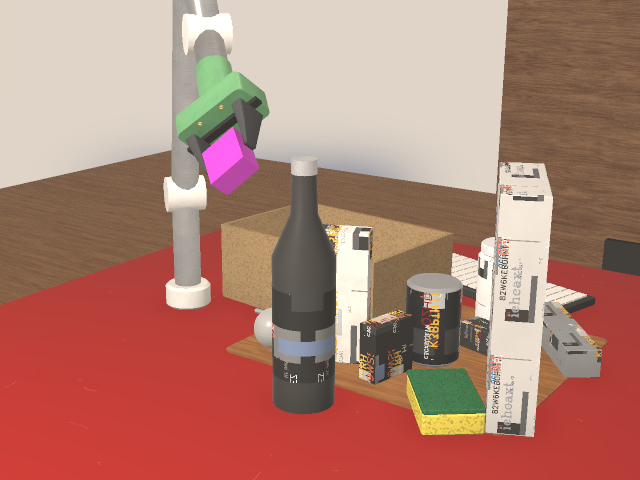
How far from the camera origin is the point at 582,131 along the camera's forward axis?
396.4 cm

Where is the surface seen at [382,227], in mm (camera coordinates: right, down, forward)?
(101, -20, 1503)

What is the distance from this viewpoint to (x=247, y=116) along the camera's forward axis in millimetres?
1066

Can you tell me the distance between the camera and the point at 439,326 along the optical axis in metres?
1.219

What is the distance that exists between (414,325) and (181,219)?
405 millimetres

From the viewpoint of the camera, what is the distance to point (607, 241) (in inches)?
152.31

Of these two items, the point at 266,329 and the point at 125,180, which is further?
the point at 125,180

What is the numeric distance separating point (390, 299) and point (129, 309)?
16.17 inches

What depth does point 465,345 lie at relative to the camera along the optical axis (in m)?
1.302

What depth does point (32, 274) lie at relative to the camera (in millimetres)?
4462

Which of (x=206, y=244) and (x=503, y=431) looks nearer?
(x=503, y=431)

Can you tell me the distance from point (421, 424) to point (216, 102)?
1.431ft

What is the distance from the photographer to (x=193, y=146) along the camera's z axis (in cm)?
109.2

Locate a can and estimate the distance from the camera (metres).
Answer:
(435, 318), 1.216 metres

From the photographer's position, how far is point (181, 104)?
1.321 meters

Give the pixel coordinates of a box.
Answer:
(569, 344)

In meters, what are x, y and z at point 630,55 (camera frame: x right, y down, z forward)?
(1.256, -0.746, 3.781)

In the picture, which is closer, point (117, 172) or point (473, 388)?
point (473, 388)

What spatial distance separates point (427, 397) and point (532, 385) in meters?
0.121
